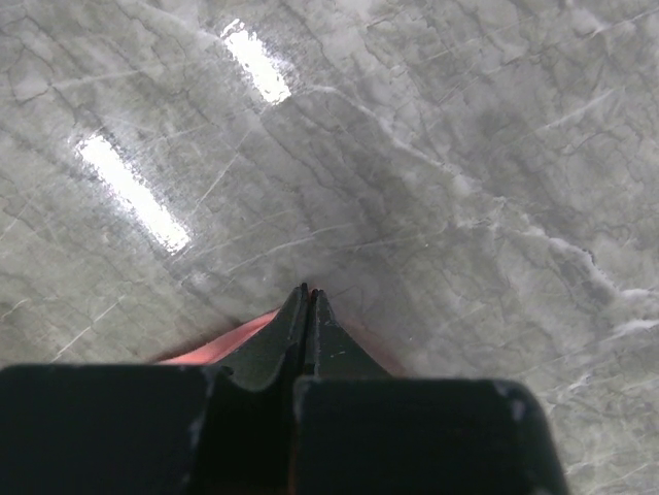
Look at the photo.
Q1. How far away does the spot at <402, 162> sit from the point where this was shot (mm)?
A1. Around 143 mm

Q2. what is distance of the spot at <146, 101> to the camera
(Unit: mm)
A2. Around 131 mm

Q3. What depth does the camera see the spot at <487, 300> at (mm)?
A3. Around 160 mm

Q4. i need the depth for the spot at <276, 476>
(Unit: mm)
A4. Around 71 mm

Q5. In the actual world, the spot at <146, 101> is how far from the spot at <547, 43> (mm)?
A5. Around 136 mm

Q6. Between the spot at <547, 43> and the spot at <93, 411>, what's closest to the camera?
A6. The spot at <93, 411>

